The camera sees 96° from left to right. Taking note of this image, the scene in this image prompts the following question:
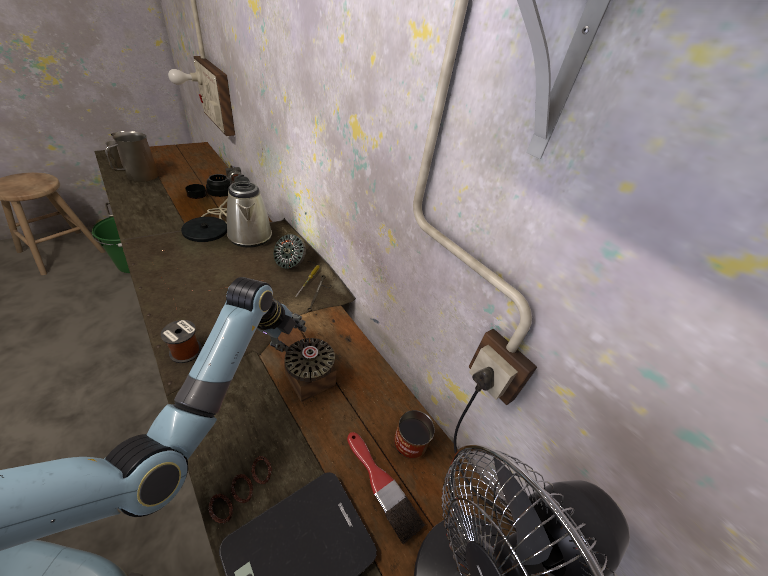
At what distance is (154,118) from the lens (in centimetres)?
223.5

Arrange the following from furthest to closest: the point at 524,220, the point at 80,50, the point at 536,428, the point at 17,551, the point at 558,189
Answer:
the point at 80,50, the point at 17,551, the point at 536,428, the point at 524,220, the point at 558,189

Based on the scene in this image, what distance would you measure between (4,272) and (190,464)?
223.2 cm

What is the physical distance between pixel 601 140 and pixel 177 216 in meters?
1.355

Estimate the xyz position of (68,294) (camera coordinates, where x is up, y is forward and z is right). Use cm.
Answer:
(-3.6, 190.6, -173.7)

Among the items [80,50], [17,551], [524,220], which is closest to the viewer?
[524,220]

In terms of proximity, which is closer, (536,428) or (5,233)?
(536,428)

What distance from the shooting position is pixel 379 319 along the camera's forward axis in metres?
0.985

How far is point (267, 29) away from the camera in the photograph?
100.4cm

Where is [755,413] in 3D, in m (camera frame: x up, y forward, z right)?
(-0.134, 0.369, 0.396)

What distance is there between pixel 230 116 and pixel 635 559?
1847mm

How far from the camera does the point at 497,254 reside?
0.581 m

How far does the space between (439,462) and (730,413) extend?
0.504 meters

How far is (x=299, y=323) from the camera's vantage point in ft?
2.750

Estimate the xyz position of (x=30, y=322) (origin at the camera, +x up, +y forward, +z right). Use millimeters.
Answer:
(-173, 1740, -1777)

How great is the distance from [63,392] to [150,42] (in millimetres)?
1948

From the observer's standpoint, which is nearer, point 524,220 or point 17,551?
point 524,220

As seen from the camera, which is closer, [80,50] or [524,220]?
[524,220]

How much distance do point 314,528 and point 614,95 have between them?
77.4cm

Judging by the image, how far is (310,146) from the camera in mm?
1007

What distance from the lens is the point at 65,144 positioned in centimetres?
206.2

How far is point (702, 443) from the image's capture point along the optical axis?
0.418 meters

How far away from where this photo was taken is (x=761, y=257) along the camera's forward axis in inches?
12.99
